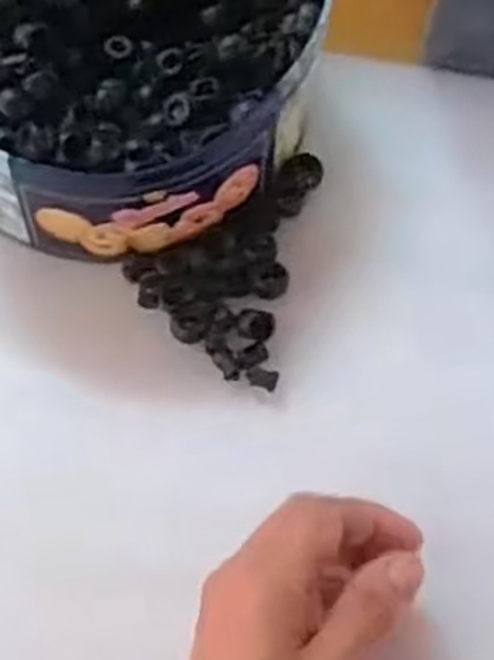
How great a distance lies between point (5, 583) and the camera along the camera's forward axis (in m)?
0.44

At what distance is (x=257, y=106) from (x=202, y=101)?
0.04 meters

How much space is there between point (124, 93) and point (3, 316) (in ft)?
0.39

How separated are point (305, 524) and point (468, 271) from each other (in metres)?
0.17

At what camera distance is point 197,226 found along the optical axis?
458 millimetres

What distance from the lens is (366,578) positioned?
355mm

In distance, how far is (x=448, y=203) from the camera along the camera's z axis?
485mm

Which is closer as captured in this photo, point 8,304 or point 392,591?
point 392,591

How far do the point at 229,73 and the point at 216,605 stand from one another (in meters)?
0.25

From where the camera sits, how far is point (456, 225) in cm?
48.3

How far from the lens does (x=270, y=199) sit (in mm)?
469

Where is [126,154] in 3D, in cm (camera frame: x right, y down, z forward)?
(-5.1, -7.3, 41.9)

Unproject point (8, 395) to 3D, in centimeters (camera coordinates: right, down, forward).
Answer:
(-11.2, 3.1, 45.7)

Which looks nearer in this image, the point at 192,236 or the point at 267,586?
the point at 267,586

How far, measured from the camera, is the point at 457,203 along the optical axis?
48.5cm

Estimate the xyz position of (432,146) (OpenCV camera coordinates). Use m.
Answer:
(0.088, -0.087, 0.492)

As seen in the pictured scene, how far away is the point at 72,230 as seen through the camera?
17.64 inches

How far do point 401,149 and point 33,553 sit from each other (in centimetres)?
26.0

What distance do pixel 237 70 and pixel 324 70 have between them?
5.3 centimetres

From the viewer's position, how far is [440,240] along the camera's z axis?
0.48 metres
